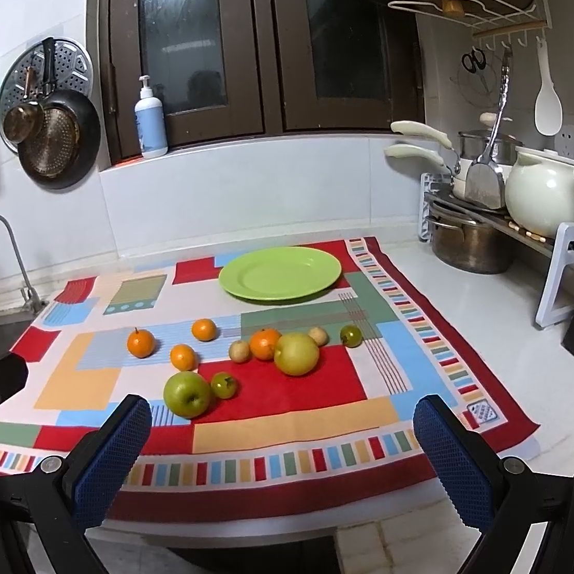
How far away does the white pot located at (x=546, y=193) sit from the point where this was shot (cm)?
31.8
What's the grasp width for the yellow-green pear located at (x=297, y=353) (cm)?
5.3
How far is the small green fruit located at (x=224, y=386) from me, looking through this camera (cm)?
32.8
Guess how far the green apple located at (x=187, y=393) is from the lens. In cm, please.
29.7
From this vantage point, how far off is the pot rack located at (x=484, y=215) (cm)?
47.0
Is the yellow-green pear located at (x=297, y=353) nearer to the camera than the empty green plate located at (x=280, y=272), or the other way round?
yellow-green pear
